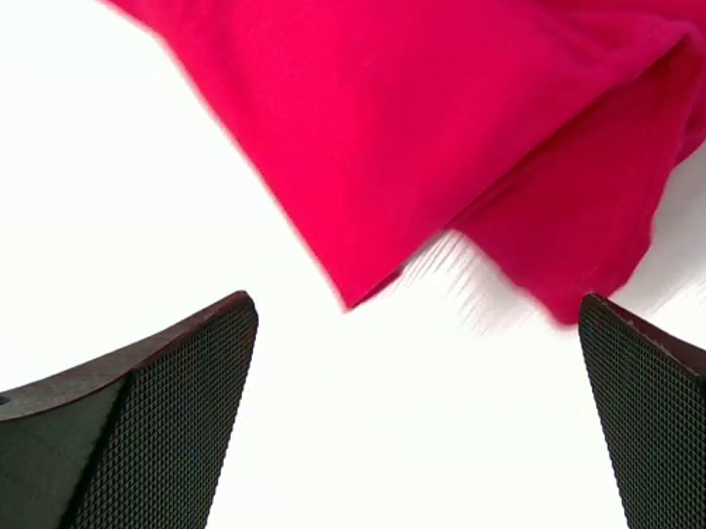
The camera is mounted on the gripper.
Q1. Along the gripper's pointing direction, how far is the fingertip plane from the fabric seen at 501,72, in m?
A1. Roughly 0.09 m.

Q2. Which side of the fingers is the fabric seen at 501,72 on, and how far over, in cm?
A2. Maybe 3 cm to the right.

